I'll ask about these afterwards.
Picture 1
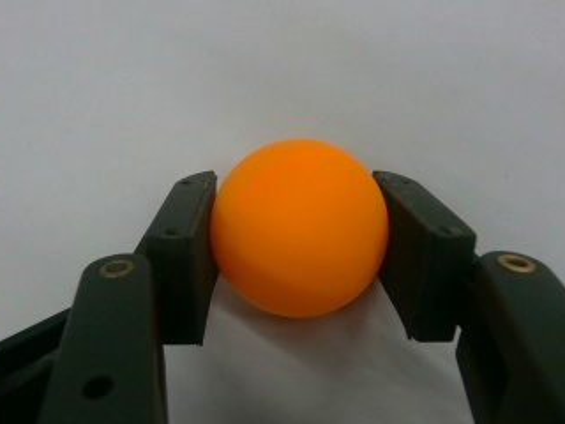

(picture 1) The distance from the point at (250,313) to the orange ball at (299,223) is 3.9cm.
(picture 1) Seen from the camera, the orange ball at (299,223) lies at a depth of 7.6cm.
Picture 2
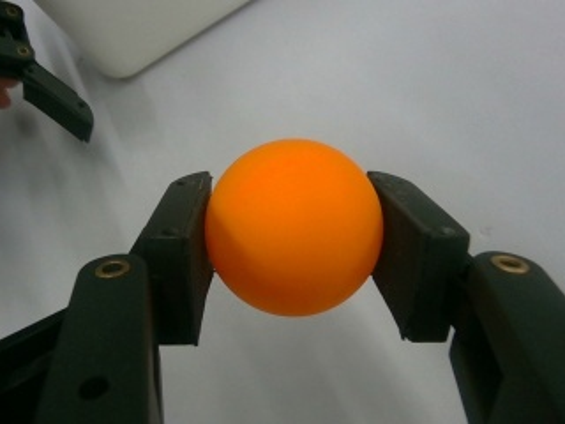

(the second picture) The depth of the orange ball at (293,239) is 7.8cm.
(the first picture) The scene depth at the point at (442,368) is 10.1cm.
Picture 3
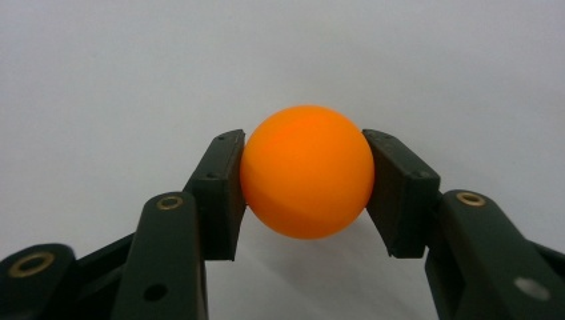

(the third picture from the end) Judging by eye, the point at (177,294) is 7.5cm from the camera.
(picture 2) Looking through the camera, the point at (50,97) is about 18.5cm away.
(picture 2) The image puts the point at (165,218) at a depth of 8.1cm.
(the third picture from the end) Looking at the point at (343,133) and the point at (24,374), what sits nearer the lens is the point at (24,374).
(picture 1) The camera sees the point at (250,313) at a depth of 10.3cm.
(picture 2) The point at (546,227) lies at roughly 16.1cm from the camera.
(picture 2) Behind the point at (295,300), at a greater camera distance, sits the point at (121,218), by 12.3cm.
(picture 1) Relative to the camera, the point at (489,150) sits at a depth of 12.0cm.
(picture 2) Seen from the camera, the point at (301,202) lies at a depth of 7.9cm.
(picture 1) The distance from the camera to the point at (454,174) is 11.7cm.
